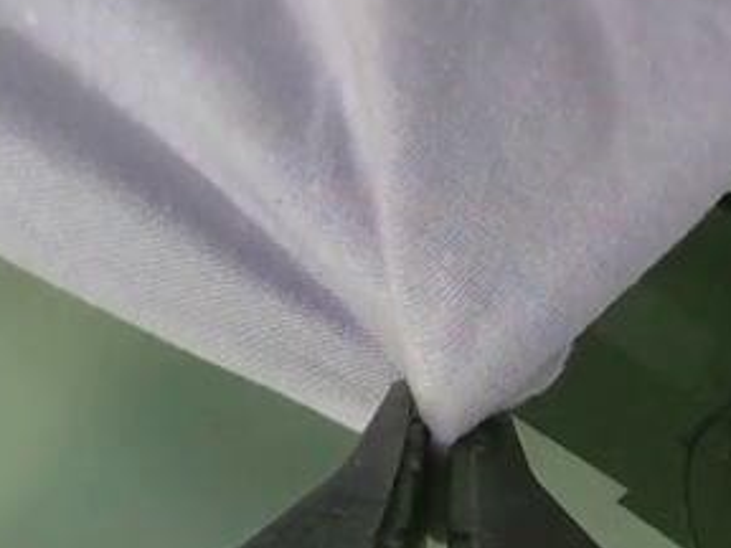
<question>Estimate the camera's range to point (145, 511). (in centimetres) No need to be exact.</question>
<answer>Roughly 50 centimetres from the viewpoint.</answer>
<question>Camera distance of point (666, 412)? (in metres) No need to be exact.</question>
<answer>About 0.33 metres from the camera.</answer>
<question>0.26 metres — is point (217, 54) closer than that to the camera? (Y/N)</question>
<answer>Y</answer>
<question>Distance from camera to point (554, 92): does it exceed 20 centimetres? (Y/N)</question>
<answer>N</answer>
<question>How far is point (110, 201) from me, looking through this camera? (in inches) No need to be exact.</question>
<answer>Depth: 6 inches.</answer>
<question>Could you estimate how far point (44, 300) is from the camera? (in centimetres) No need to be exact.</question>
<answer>45 centimetres or so.</answer>
